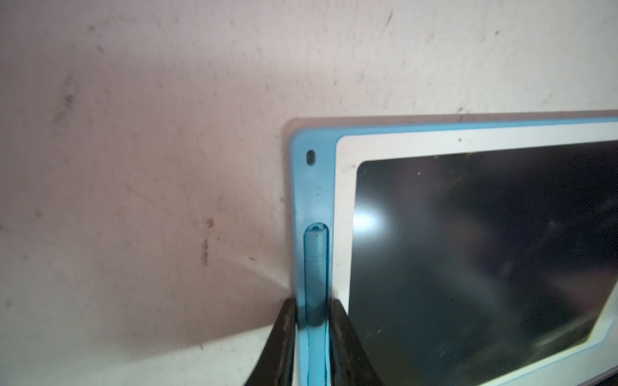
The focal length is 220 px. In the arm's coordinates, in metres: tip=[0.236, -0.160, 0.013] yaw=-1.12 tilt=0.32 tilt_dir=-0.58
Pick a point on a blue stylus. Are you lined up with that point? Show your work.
Blue stylus: at (315, 267)
Going straight down, the gripper lands at: (309, 312)
Gap right in the image ≈ 0.001 m
Gap up in the image ≈ 0.024 m
Image right, in the arm's axes = (cos(yaw), sin(yaw)) = (cos(-1.12), sin(-1.12)) = (0.436, -0.900)
Image up, in the arm's axes = (-sin(yaw), cos(yaw)) = (0.900, 0.436)
Move = gap right × image right + gap up × image up = 0.001 × (0.436, -0.900) + 0.024 × (0.900, 0.436) = (0.022, 0.010) m
Goal = tip + move = (0.236, -0.160) + (0.022, 0.010) = (0.258, -0.150) m
Distance to move = √(0.022² + 0.010²) = 0.024 m
Lined up (within 0.02 m)? 0.024 ≥ 0.02, so no
